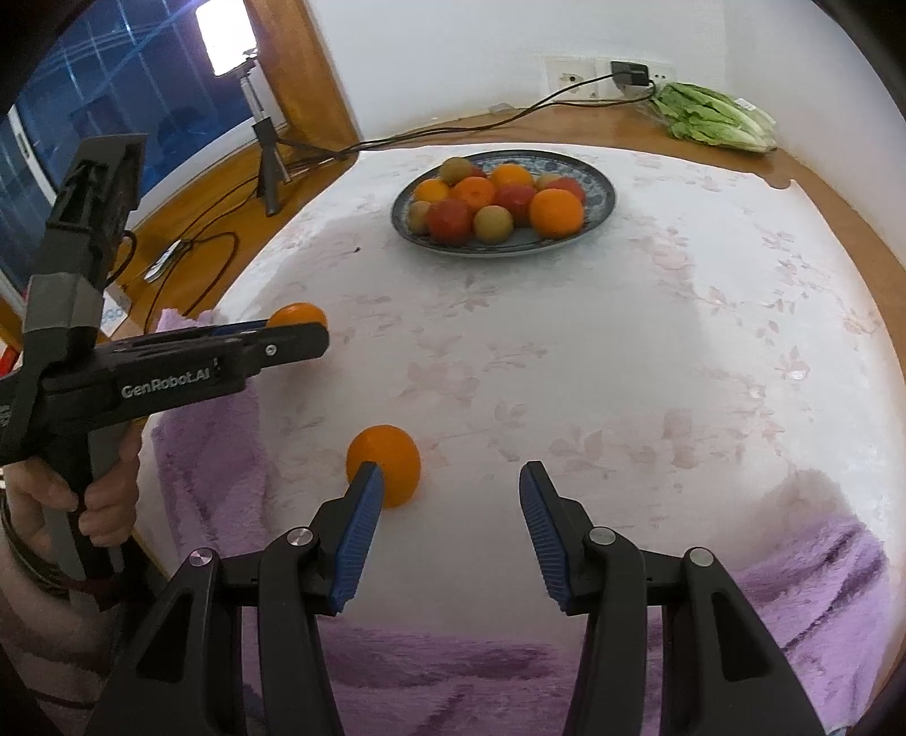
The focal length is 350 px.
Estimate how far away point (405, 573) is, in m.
0.13
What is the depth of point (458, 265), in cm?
22.5
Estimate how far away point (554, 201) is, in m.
0.19
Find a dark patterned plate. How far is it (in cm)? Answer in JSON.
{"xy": [539, 162], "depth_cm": 27.3}
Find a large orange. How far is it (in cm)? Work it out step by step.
Location: (385, 445)
Endpoints: (354, 440), (417, 485)
Span in the image = √((417 − 354)² + (485 − 440)²) = 77 px
Real span ≈ 3.2 cm
Depth = focal length × real span ÷ span in the image = 350 × 3.2 ÷ 77 = 14.5 cm
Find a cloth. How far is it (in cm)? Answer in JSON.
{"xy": [448, 680], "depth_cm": 8.4}
